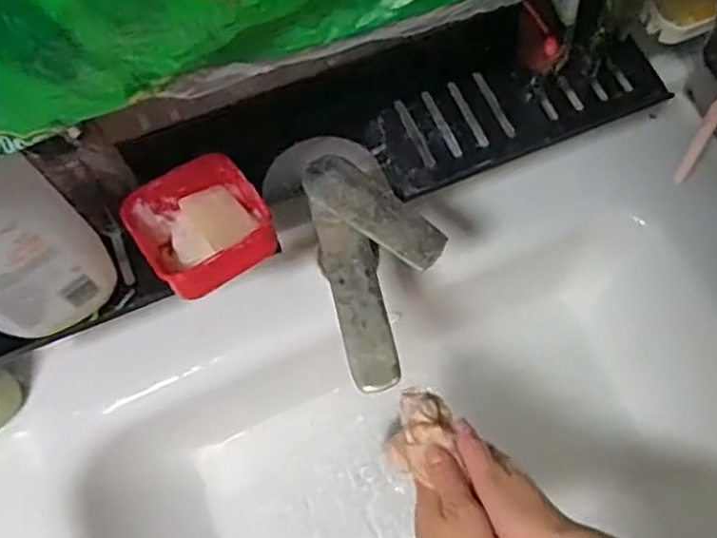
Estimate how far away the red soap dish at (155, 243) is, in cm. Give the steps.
Opposite edges: (145, 260), (259, 193)
True span ≈ 9.6 cm
Span in the image = sqrt((259 - 145)^2 + (260 - 193)^2) = 132 px
Focal length ≈ 700 px
Depth = focal length * true span / span in the image = 700 * 9.6 / 132 = 50.9 cm
